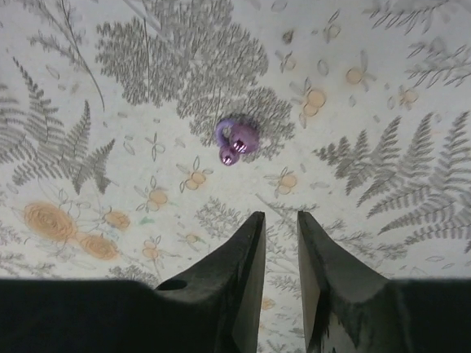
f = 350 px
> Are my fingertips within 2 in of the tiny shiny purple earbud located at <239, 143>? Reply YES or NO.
NO
